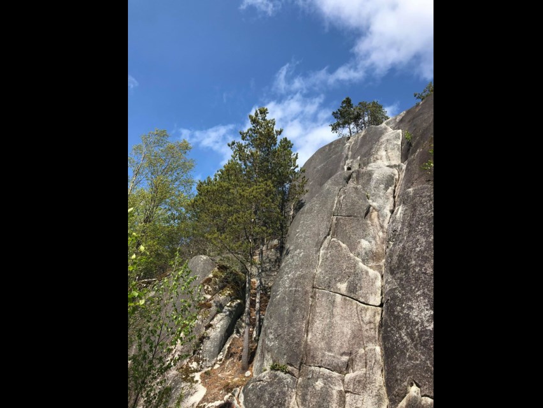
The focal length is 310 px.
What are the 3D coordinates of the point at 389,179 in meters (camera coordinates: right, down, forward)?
(7.72, -1.60, 19.76)

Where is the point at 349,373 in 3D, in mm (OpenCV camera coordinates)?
(3269, 7136, 12804)

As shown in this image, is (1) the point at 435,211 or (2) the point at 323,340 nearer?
(1) the point at 435,211

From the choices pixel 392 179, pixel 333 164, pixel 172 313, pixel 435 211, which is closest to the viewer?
pixel 435 211

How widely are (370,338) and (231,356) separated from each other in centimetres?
780

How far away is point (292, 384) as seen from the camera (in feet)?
43.3

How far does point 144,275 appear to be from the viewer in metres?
24.0

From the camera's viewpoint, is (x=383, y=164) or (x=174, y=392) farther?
(x=383, y=164)

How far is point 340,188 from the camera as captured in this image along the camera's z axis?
20.0m

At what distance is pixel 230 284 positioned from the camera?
1984 centimetres

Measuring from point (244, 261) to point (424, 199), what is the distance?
34.3ft

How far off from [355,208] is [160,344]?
14.8m

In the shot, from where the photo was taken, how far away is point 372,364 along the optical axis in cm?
1274

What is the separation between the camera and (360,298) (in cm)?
1466

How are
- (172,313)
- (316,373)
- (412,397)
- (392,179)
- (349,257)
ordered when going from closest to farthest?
1. (172,313)
2. (412,397)
3. (316,373)
4. (349,257)
5. (392,179)

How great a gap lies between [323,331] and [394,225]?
6447 millimetres

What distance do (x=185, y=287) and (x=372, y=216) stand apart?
1423 centimetres

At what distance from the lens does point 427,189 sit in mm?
14652

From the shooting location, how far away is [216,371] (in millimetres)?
15811

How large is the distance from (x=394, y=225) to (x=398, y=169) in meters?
6.55

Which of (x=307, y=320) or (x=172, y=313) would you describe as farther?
(x=307, y=320)

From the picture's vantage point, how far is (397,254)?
45.5ft

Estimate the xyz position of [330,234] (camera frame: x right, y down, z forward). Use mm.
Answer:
(3457, 1765, 17794)
